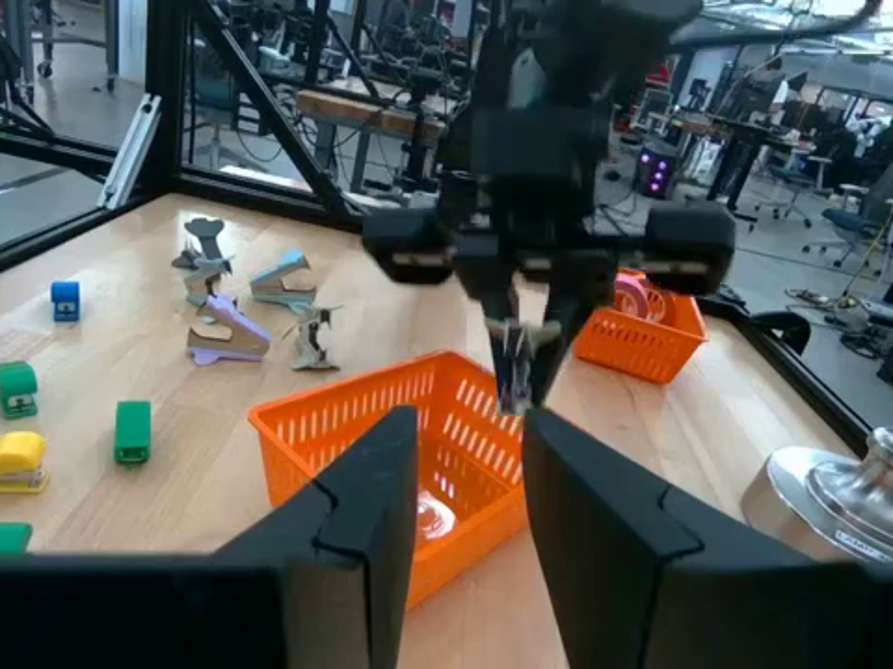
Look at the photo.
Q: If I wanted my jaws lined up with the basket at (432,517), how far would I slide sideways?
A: I'd say 0.4 cm to the left.
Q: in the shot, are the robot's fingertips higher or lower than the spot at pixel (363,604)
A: In the shot, the robot's fingertips appear higher than the spot at pixel (363,604).
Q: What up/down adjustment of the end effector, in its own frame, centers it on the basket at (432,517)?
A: Jog 15.1 cm down.
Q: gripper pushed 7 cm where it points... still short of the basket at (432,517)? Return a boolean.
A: true
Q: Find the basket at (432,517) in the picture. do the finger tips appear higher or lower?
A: The finger tips are higher in the picture.
